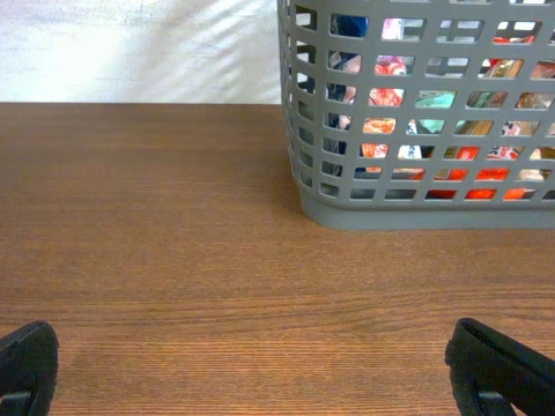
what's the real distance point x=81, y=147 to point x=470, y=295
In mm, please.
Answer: 467 mm
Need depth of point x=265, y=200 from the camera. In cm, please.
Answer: 40.3 cm, roughly.
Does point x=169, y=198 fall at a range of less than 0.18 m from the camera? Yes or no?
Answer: No
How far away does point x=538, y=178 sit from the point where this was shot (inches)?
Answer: It's 13.1 in away.
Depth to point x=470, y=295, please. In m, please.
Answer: That's 0.314 m.
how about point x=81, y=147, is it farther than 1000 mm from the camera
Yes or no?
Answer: No
